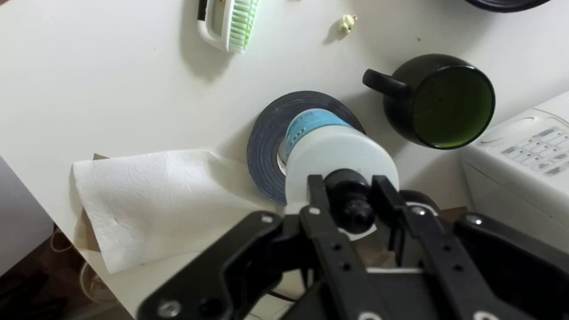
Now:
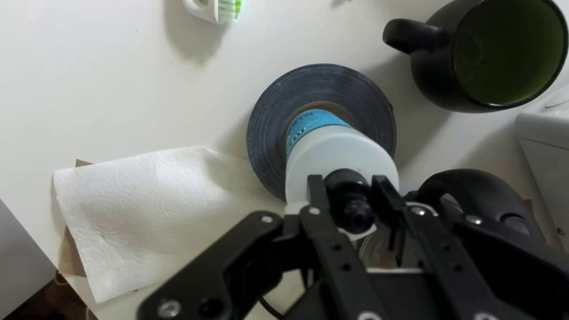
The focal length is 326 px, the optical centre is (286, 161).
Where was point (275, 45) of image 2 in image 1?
[274, 71]
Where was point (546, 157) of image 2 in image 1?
[477, 179]
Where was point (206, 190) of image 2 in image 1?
[209, 187]
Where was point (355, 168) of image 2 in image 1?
moved
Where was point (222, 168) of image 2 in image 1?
[222, 169]
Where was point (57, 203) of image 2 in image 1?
[76, 189]
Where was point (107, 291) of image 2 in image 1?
[118, 264]
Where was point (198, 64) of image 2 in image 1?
[207, 82]
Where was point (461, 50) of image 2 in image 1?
[423, 89]
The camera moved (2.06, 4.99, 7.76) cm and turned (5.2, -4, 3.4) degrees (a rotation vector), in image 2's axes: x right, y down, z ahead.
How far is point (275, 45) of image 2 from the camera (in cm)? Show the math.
Same point in image 1: (274, 71)
Lens distortion: small
With the camera's turn undone = (274, 71) rotated by (-5.2, 4, -3.4) degrees = (292, 102)
Parallax in y = 102 - 45 = 57 px
Pixels from centre = 102 - 161 = -59 px
Depth = (focal length * move down - pixels from centre * move ahead) / parallax = (326 * 4.99 - (-59) * 7.76) / 57 = (1626.74 - (-457.84)) / 57 = 2084.58 / 57 = 36.6 cm
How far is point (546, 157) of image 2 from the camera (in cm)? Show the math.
Same point in image 1: (477, 179)
Lens distortion: small
With the camera's turn undone = (477, 179) rotated by (-5.2, 4, -3.4) degrees = (512, 198)
Parallax in y = 198 - 157 = 41 px
Pixels from centre = 198 - 161 = 37 px
Depth = (focal length * move down - pixels from centre * move ahead) / parallax = (326 * 4.99 - 37 * 7.76) / 41 = (1626.74 - 287.12) / 41 = 1339.62 / 41 = 32.7 cm
